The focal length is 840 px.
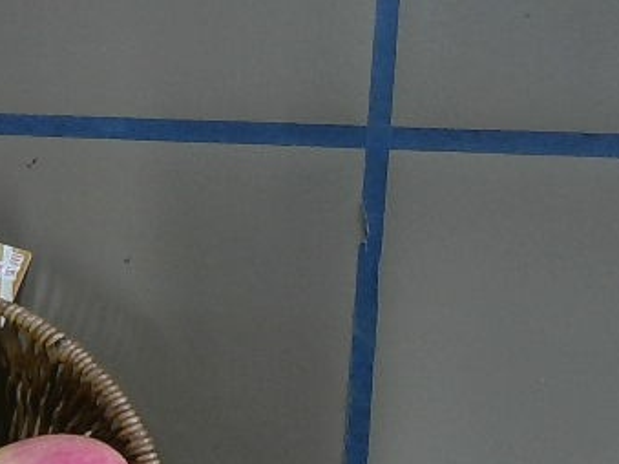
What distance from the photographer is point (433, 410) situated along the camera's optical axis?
1.160ft

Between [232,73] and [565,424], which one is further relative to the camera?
[232,73]

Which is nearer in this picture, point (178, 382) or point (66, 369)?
point (66, 369)

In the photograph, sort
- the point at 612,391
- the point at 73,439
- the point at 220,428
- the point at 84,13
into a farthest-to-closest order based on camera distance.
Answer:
1. the point at 84,13
2. the point at 220,428
3. the point at 612,391
4. the point at 73,439

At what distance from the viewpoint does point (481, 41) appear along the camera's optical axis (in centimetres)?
36.4

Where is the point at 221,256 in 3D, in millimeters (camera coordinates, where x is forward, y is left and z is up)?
(374, 39, -11)

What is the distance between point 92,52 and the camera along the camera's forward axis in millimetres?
392

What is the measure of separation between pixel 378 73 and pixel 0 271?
0.630 feet

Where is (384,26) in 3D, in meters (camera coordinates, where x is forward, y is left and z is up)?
(0.371, -0.033, 0.090)

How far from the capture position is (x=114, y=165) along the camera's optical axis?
0.386 metres

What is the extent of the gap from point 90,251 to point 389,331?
5.51 inches

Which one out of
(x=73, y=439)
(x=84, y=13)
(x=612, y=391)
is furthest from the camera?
(x=84, y=13)

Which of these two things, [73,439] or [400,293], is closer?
[73,439]

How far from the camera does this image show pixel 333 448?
0.359 metres

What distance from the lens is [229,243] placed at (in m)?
0.374

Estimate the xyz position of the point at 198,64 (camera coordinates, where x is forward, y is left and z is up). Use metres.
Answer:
(0.383, 0.050, 0.075)

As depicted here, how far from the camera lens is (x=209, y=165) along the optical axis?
379 millimetres

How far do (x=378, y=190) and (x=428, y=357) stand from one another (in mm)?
74

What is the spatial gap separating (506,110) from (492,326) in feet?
0.300

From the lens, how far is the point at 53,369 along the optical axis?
0.350 m

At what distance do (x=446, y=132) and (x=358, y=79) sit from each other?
4.5cm

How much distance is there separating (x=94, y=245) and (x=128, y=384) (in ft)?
0.212

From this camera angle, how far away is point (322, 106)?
1.222ft
